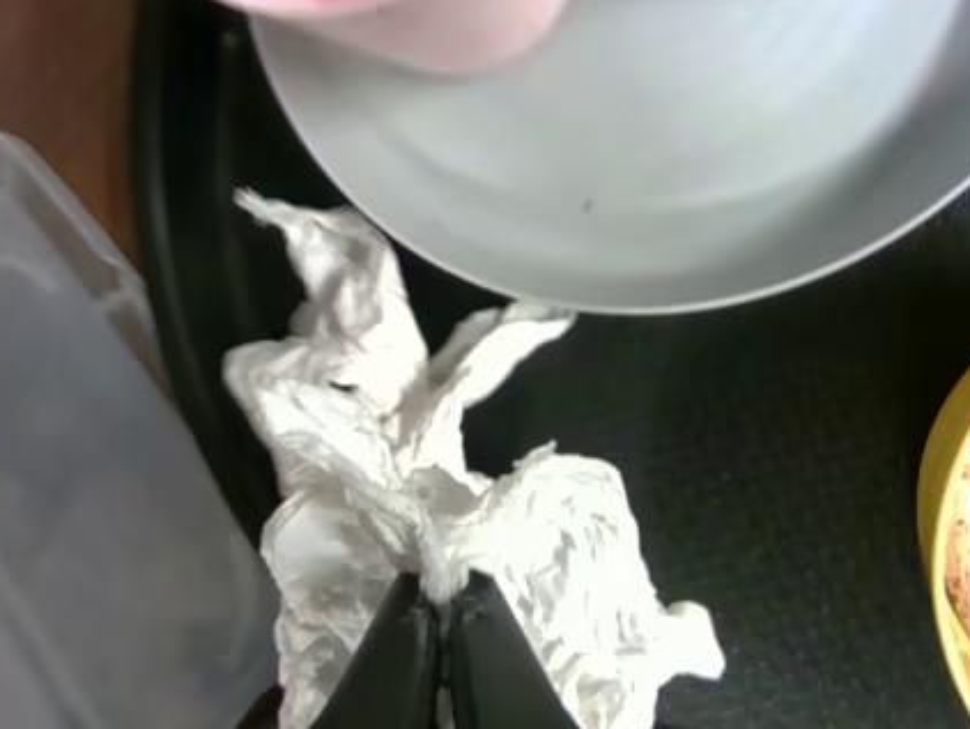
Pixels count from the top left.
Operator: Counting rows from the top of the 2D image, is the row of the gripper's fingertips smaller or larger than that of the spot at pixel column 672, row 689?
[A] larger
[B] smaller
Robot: [B]
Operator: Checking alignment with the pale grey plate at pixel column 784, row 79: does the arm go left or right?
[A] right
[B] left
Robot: [A]
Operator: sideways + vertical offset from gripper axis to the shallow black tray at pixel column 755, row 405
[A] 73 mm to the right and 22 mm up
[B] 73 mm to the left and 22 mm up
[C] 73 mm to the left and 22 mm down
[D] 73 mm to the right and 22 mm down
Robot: [D]
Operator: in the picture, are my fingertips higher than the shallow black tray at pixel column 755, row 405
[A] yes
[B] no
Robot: [B]
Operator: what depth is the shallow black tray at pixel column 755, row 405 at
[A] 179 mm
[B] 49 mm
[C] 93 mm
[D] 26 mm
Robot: [A]
